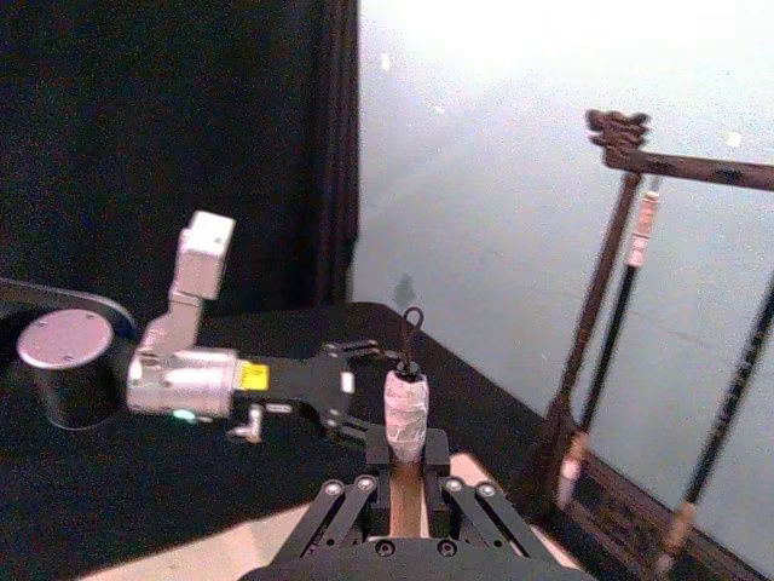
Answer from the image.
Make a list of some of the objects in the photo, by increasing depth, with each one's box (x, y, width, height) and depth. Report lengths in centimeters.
- black cylinder: [17, 310, 105, 120]; 33.1 cm
- black curtain: [0, 0, 358, 323]; 78.0 cm

